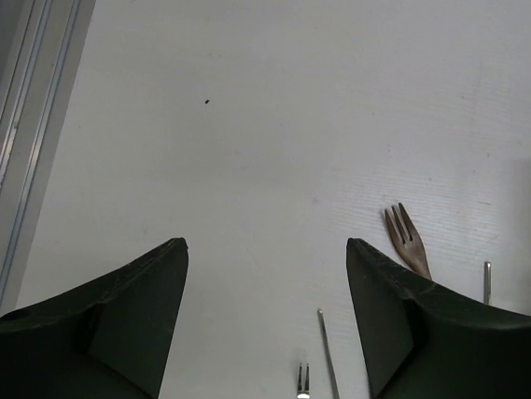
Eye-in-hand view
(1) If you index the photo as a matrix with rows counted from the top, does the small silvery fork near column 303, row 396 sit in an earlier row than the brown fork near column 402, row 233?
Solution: no
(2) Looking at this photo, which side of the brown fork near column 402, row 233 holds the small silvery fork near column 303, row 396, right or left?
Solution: left
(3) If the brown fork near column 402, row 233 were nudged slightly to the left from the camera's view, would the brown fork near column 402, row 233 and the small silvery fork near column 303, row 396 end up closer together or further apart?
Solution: closer together
